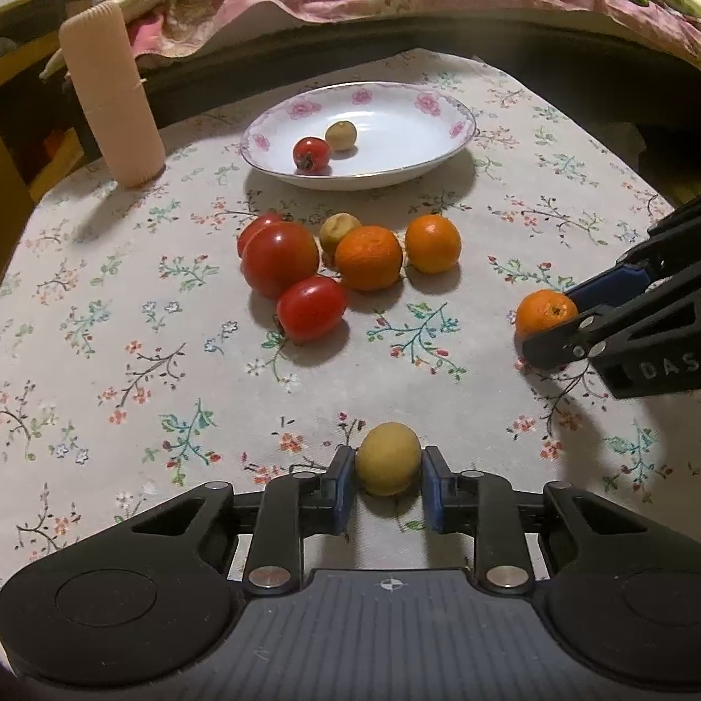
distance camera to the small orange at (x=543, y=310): 18 centimetres
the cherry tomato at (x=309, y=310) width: 3 centimetres
